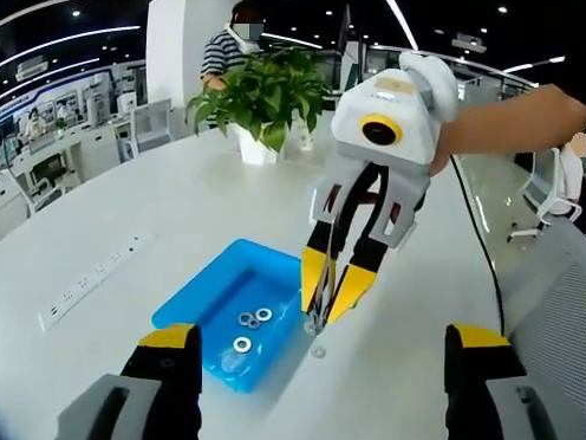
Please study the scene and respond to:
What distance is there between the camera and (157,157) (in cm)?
84.4

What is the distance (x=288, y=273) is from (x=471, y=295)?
0.880 feet

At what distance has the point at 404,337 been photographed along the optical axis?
248 millimetres

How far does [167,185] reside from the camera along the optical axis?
0.62 meters

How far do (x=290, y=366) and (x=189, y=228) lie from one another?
31.6 cm

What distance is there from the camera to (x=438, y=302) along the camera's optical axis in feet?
0.93

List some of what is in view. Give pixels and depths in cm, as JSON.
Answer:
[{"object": "tweezers", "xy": [324, 285], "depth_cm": 17.4}, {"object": "container", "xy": [204, 304], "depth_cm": 28.3}]

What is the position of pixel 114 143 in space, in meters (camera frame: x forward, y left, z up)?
(1.865, 1.741, 0.705)

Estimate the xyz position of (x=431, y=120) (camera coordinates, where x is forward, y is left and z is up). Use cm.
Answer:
(13.7, -9.0, 6.7)

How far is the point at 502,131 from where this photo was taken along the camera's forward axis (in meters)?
0.19

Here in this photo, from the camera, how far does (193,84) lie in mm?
2554

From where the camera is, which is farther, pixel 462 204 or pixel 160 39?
pixel 160 39

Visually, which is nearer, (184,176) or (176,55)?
(184,176)

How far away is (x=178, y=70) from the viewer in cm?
238.6

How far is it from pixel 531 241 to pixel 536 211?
1.703ft

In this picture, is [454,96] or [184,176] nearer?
[454,96]

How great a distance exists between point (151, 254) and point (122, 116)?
290.3 cm

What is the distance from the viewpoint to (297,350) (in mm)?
246
